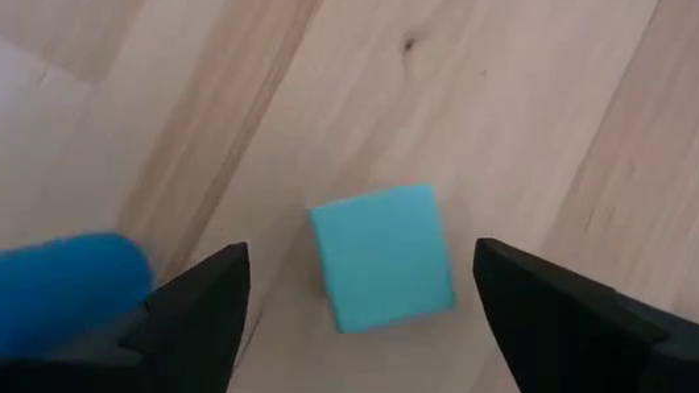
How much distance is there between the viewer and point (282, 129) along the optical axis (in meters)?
0.12

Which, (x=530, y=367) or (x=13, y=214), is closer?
(x=530, y=367)

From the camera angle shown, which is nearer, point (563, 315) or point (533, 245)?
point (563, 315)

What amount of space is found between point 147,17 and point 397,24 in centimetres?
7.3

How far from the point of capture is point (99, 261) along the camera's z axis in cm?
10.3

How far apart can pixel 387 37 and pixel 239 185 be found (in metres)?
0.06

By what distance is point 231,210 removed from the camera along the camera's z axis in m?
0.12

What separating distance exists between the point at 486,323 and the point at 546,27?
0.301 feet

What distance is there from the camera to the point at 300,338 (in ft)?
0.41

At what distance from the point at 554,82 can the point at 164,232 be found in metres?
0.12

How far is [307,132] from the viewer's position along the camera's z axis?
0.12m

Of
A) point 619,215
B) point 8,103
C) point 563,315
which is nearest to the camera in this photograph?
point 563,315

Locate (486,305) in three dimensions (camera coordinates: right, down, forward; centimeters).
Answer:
(3.2, 2.6, 10.3)

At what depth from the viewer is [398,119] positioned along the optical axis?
127 mm

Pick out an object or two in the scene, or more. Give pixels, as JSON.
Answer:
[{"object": "light cyan cube", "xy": [381, 255]}]

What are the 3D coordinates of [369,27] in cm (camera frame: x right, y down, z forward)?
(0.6, -5.0, 12.6)

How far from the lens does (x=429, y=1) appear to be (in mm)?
128

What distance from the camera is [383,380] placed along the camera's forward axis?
12.7cm
